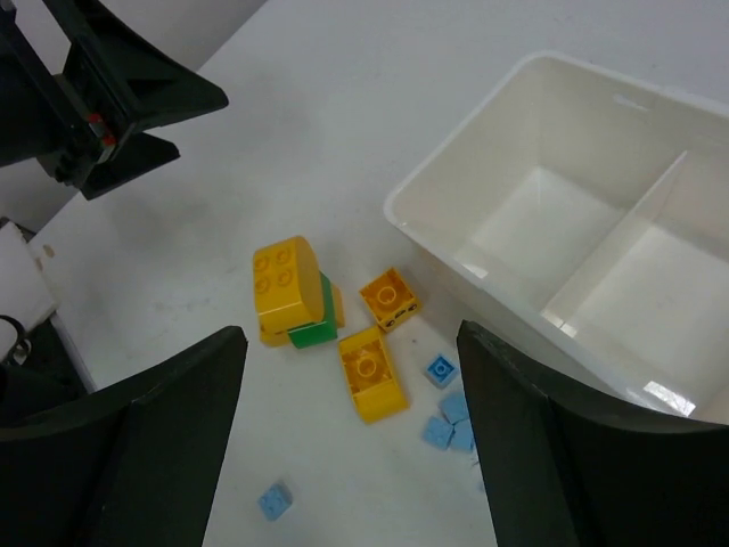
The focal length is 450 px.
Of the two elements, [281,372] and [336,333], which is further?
[281,372]

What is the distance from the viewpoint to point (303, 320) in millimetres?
285

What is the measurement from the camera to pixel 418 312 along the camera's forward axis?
12.75 inches

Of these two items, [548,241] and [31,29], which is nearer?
[548,241]

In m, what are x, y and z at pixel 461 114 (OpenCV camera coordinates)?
(0.082, -0.140, 0.386)

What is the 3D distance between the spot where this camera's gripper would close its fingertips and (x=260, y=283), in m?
0.151

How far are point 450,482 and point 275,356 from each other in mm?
159

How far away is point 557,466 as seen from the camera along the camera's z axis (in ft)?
0.243

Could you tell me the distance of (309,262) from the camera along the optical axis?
1.000 feet

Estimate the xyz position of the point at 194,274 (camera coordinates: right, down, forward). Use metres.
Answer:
(-0.161, -0.003, 0.418)

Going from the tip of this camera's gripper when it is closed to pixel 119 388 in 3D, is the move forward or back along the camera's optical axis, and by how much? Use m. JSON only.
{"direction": "back", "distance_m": 0.055}

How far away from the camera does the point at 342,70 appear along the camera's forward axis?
466mm

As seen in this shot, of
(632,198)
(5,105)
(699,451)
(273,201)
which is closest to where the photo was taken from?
(699,451)

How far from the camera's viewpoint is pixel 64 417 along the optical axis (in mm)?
77

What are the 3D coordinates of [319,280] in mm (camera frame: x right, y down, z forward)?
(-33, 3, 314)

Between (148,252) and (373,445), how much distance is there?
0.306 meters

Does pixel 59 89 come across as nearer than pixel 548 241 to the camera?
Yes

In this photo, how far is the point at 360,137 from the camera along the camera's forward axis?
416 mm

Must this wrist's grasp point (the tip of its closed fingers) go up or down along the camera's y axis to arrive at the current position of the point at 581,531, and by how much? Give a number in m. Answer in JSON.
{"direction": "down", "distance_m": 0.021}

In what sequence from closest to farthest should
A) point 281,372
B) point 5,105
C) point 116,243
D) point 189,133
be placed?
point 5,105 < point 281,372 < point 116,243 < point 189,133

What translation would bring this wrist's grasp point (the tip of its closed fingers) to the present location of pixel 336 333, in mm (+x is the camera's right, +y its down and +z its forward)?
(-16, 21, 171)

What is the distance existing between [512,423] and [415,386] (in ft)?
0.691

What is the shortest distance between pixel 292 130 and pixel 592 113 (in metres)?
0.285

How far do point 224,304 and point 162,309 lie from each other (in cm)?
7.1

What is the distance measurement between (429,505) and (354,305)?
0.146 metres

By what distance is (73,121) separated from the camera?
0.249 m

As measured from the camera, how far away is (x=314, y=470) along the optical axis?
303mm
